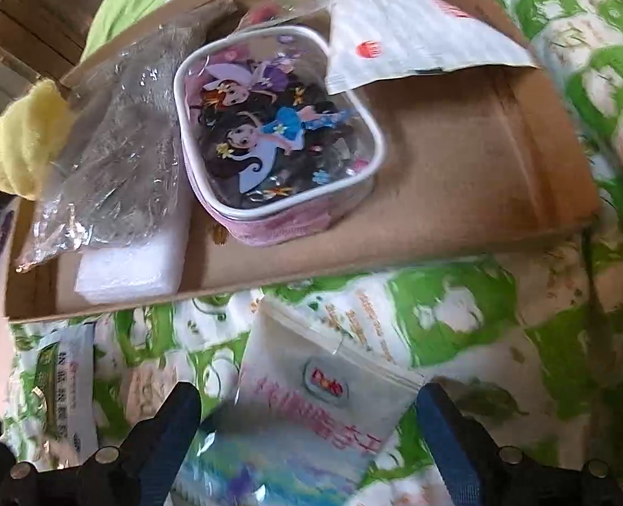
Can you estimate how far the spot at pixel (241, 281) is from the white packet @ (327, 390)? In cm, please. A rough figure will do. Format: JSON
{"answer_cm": 5}
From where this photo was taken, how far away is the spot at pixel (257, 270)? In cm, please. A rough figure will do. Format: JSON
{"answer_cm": 13}
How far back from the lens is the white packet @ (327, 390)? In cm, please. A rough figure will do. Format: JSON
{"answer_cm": 11}
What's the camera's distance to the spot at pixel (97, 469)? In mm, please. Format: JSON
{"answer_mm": 56}
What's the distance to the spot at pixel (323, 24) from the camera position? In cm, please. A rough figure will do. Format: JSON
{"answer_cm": 12}
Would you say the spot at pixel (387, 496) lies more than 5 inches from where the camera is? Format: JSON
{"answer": false}
